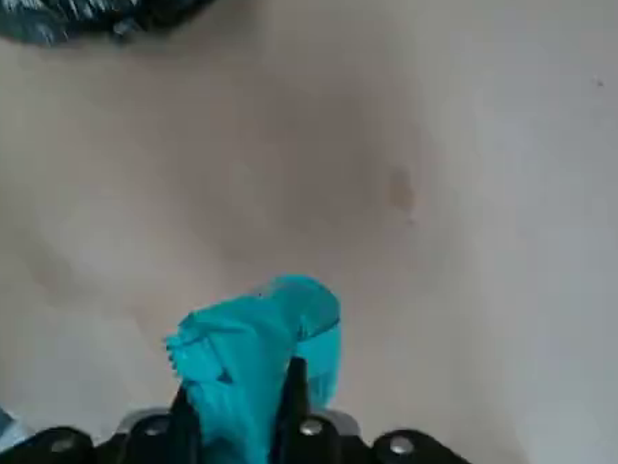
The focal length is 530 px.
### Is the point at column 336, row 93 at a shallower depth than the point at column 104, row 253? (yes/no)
yes

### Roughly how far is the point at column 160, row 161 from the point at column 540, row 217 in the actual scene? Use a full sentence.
Taking depth into account, the point at column 160, row 161 and the point at column 540, row 217 are 39.3 centimetres apart.

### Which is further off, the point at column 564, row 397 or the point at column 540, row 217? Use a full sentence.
Between the point at column 564, row 397 and the point at column 540, row 217, the one lying at greater depth is the point at column 564, row 397.

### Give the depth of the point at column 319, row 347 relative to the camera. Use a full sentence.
The distance from the camera to the point at column 319, row 347 is 18.0 centimetres.

